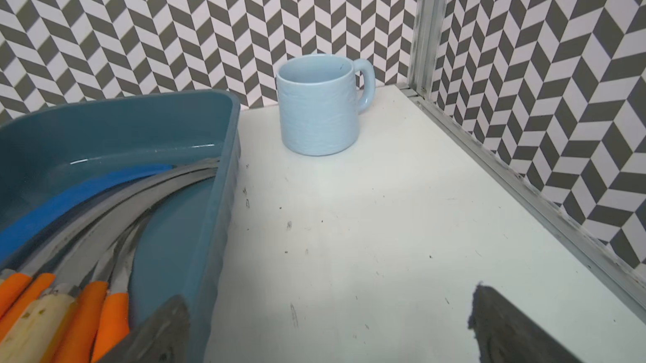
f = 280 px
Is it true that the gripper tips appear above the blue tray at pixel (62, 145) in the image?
No.
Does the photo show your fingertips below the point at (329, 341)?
No.
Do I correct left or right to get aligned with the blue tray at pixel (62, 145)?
My answer: left.
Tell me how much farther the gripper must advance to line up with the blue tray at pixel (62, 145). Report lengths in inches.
9 in forward.
